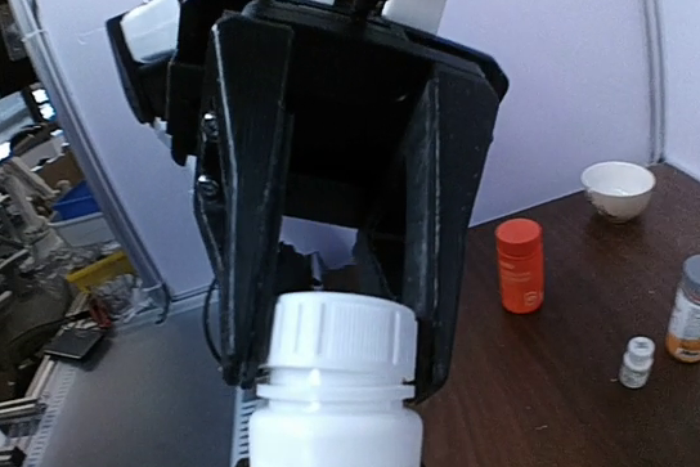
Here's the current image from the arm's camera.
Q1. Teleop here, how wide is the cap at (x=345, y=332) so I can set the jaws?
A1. 0.013 m

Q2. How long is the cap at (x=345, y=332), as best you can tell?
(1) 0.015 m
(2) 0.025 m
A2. 2

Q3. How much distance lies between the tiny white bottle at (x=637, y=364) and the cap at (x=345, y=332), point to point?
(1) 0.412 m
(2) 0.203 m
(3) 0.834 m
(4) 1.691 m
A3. 1

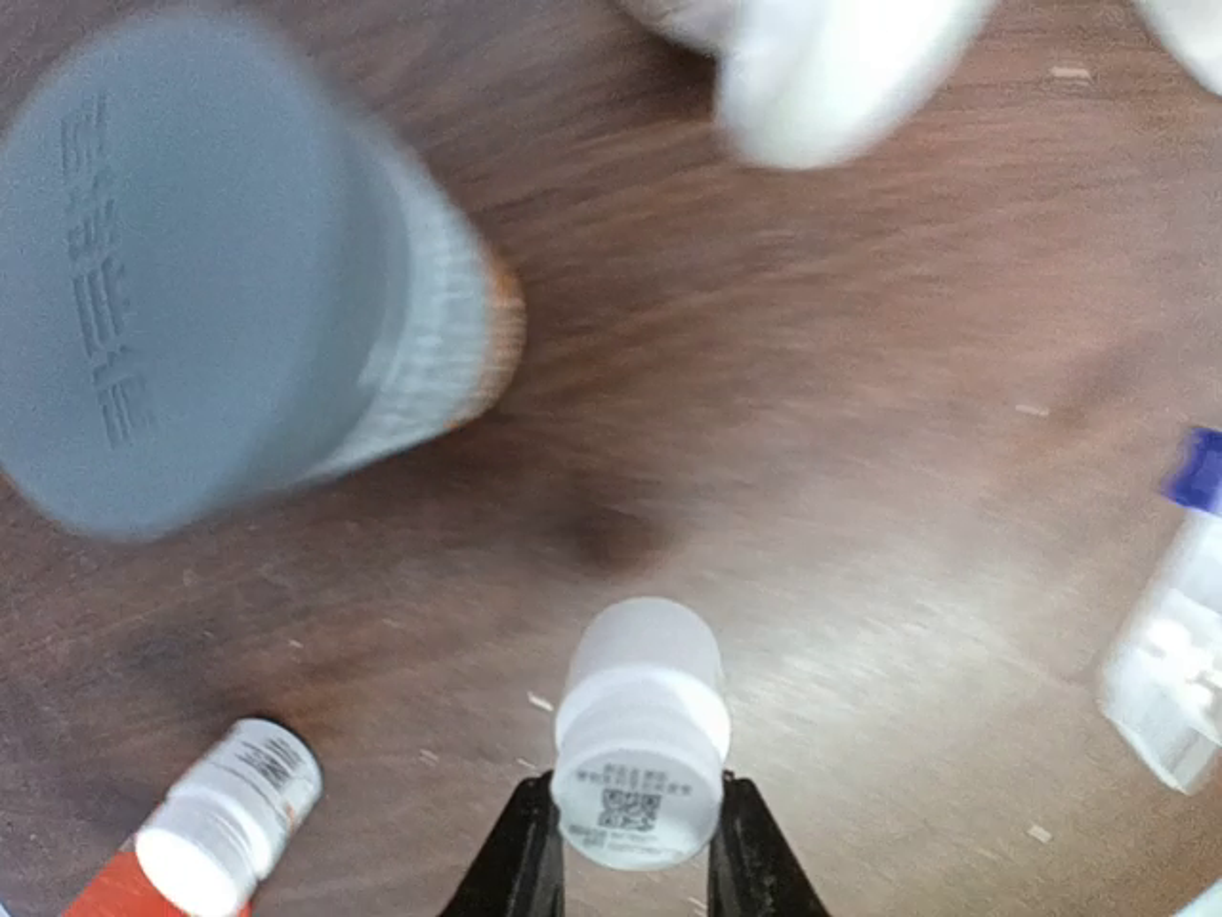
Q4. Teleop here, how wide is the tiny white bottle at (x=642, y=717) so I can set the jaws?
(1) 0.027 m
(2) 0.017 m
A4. 1

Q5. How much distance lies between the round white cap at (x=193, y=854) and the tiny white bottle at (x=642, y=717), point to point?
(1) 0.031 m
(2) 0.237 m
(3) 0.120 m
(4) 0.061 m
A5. 3

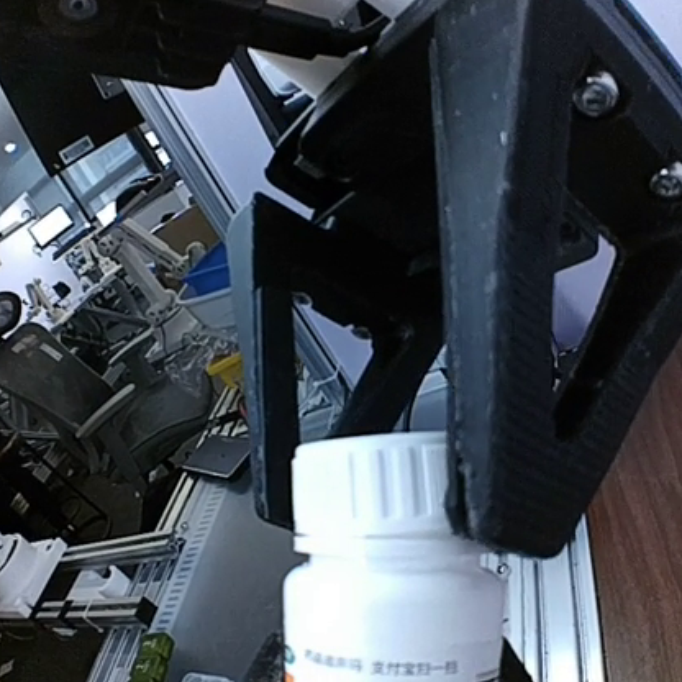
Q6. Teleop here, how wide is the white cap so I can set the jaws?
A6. 0.012 m

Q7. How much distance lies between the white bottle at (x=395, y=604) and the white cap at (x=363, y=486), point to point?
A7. 0.015 m

